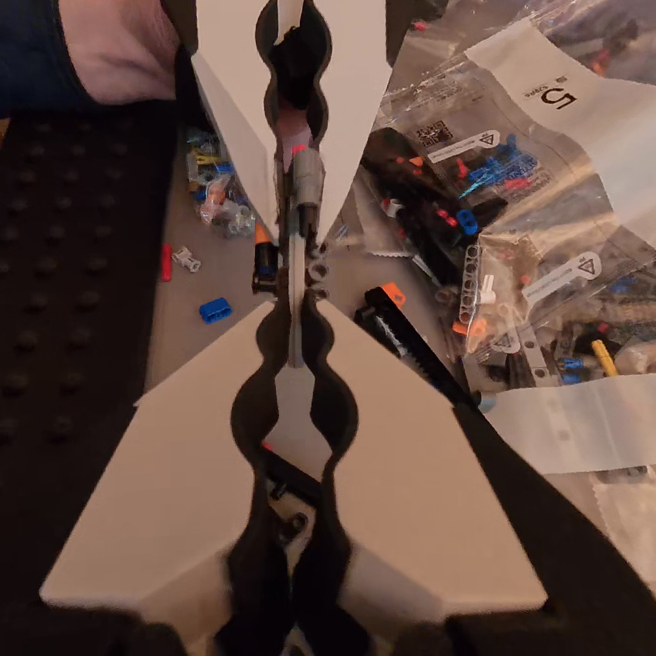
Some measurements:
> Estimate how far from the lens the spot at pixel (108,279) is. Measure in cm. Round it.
Around 25 cm
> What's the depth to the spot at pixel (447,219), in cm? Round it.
Around 28 cm
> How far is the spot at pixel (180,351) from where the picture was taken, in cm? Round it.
Around 26 cm
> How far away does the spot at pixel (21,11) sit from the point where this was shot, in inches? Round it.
Around 10 in
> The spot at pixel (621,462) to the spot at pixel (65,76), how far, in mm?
Around 339 mm
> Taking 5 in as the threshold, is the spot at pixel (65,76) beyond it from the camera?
Yep
